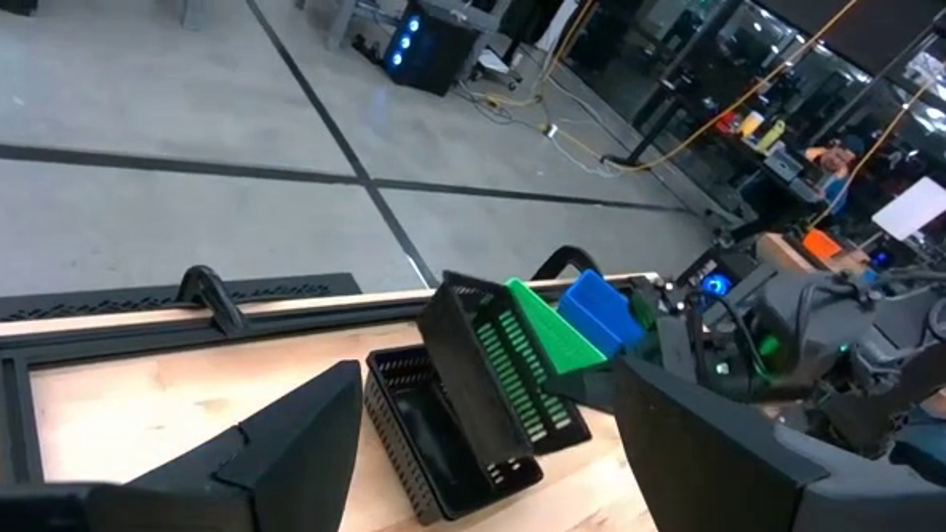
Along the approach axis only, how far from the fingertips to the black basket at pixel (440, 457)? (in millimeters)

305 millimeters.

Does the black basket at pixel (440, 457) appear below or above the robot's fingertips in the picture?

Below.

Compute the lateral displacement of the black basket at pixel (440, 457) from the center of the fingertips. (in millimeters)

Left: 11 millimeters.

